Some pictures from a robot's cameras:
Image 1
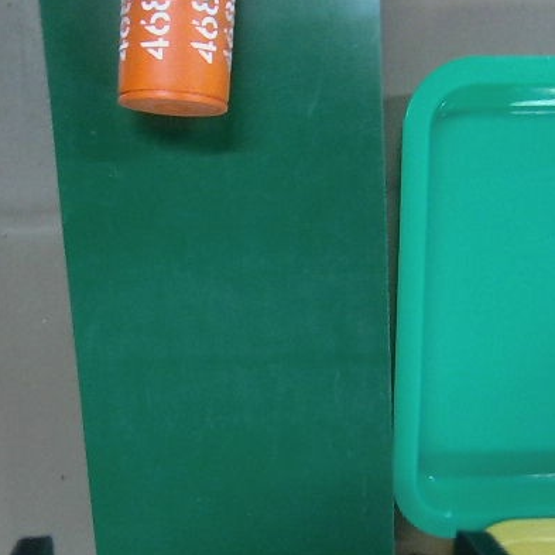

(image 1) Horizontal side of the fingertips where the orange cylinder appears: left
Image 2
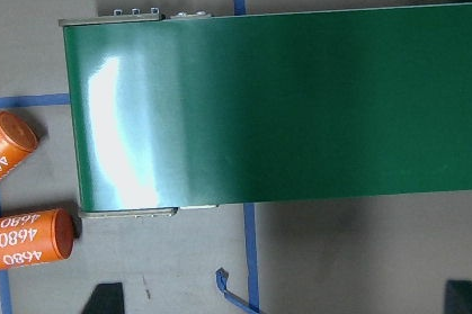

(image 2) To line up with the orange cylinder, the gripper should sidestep left.
